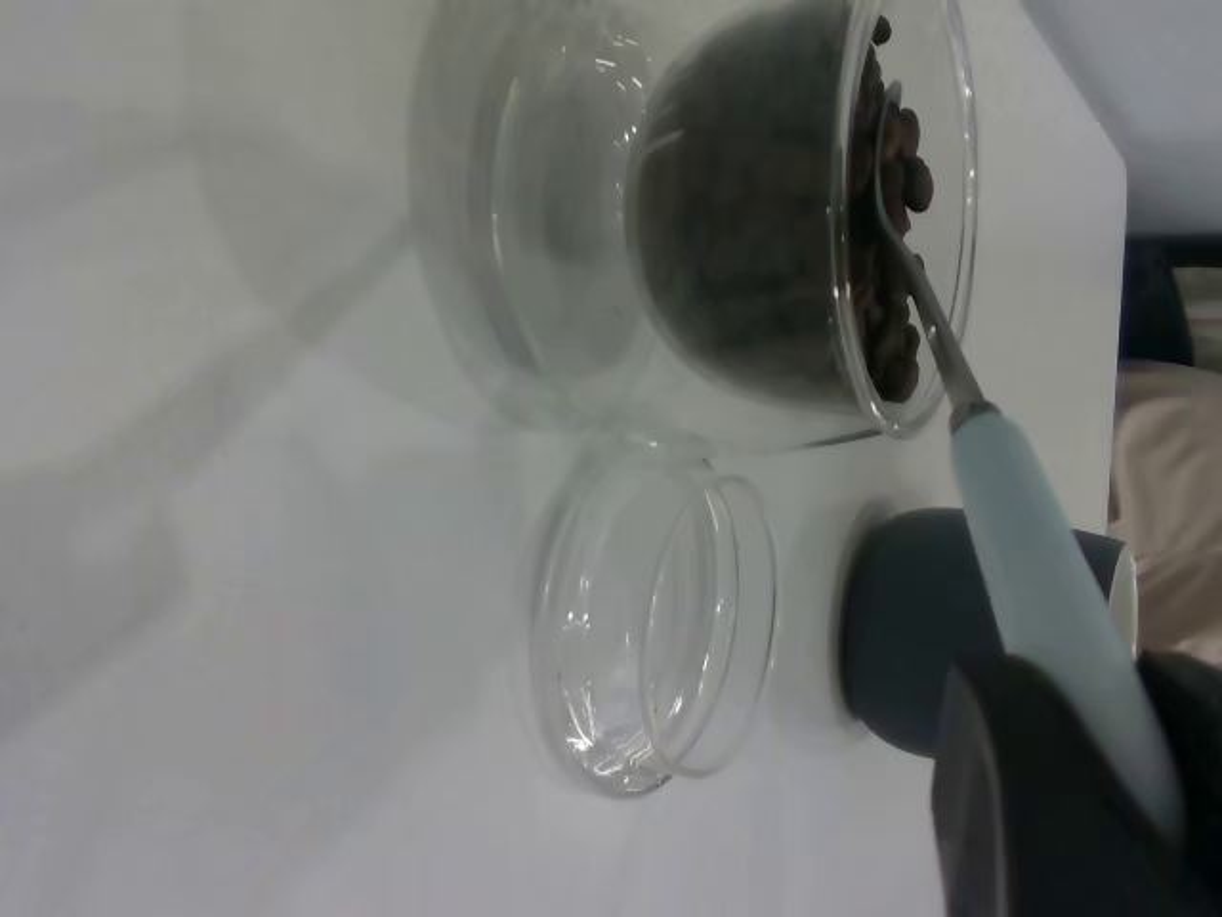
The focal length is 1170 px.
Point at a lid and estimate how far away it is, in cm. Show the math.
Position in the image: (655, 616)
Edge pixels: (637, 792), (670, 461)
Apparent size = sqrt((670 - 637)^2 + (792 - 461)^2) = 333 px
Real size ≈ 8.9 cm
Distance from the camera = focal length * real size / apparent size = 1170 * 8.9 / 333 = 31.3 cm
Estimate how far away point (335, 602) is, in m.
0.21
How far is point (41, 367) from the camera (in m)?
0.16
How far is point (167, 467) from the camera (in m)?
0.18
